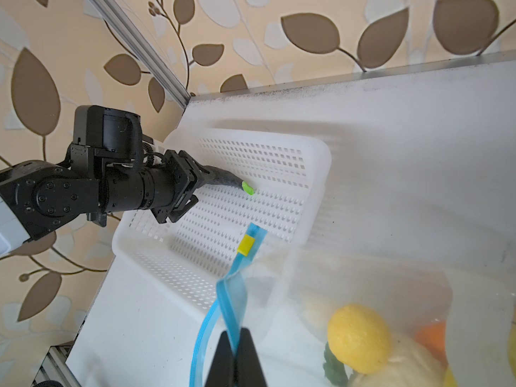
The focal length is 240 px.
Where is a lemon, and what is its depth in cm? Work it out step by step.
Location: (359, 336)
Edges: (344, 363), (376, 312)
Apparent size = √((376 - 344)² + (363 - 312)²) = 60 px
Real size ≈ 5.6 cm
Depth = focal length · real size / apparent size = 240 · 5.6 / 60 = 22.4 cm
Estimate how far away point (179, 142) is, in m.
0.505
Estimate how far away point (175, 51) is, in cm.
62.2
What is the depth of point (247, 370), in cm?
7.1
